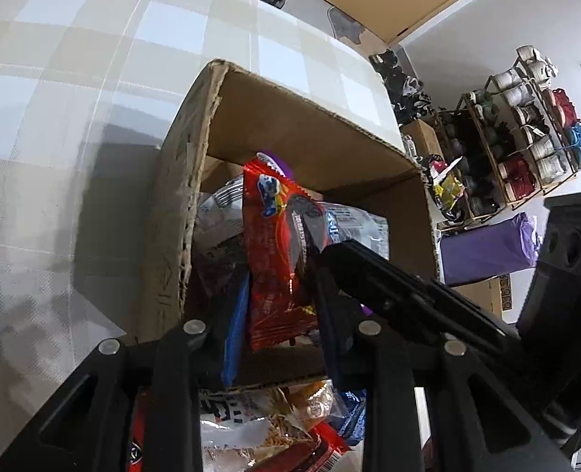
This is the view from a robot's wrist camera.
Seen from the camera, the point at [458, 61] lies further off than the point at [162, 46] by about 152.1 cm.
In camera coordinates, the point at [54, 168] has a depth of 15.7 cm.
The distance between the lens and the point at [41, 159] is 15.0 cm.
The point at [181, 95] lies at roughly 23.8 cm from the camera.
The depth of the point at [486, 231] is 139.1 cm.
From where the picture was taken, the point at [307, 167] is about 23.4 cm away.
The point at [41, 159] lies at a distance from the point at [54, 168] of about 1.4 cm.
